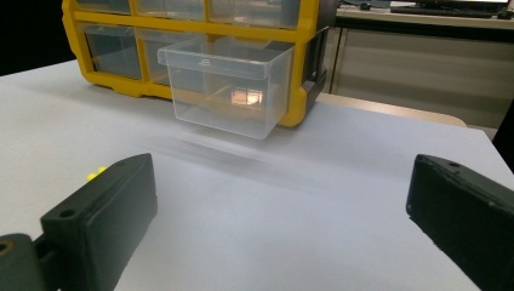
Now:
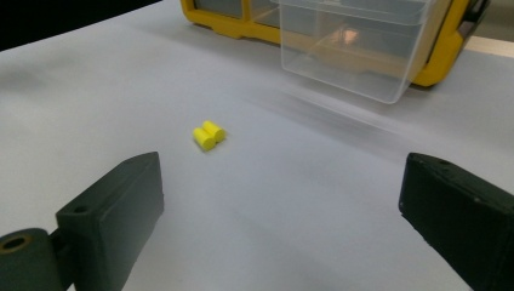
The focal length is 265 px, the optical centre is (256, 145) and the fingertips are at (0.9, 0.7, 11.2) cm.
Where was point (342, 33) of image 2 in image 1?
[229, 91]
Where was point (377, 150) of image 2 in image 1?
[257, 176]
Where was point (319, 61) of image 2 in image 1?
[210, 112]
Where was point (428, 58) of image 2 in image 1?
[287, 106]
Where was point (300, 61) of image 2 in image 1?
[191, 112]
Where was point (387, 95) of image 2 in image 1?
[260, 133]
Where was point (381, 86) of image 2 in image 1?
[256, 127]
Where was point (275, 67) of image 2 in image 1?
[174, 119]
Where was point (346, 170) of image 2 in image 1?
[231, 194]
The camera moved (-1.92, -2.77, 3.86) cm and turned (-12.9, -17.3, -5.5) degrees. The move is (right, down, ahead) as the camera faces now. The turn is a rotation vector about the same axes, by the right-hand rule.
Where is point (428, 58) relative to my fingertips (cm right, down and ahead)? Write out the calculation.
In image 1: (287, 106)
Lens distortion: small
Without the rotation = (287, 106) rotated by (12.9, 17.3, 5.5) degrees = (387, 43)
Parallax in x = 387 - 428 = -41 px
Pixels from centre = 387 - 256 = 131 px
Depth = (focal length · move right - pixels from centre · move ahead) / parallax = (265 · (-1.92) - 131 · 3.86) / (-41) = (-508.8 - 505.66) / (-41) = -1014.46 / (-41) = 24.7 cm
Right of the camera ≈ 16.3 cm
Down from the camera ≈ -8.1 cm
From the fingertips = (right, down, depth) - fingertips = (16.3, -8.1, 24.7) - (0.9, 0.7, 11.2) = (15.4, -8.8, 13.5) cm
Would the fingertips close on that exact spot? no
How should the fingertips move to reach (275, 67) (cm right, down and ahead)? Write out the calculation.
In image 1: (174, 119)
Lens distortion: small, but the parallax is too slight for a reliable depth
Depth ≈ 32.0 cm
Right of the camera = (x - centre x) · depth / focal length = (275 - 256) · 32.0 / 265 = 2.3 cm
Down from the camera = (y - centre y) · depth / focal length = (67 - 145) · 32.0 / 265 = -9.4 cm
From the fingertips = (right, down, depth) - fingertips = (2.3, -9.4, 32.0) - (0.9, 0.7, 11.2) = (1.4, -10.1, 20.8) cm
Would the fingertips close on that exact spot? no
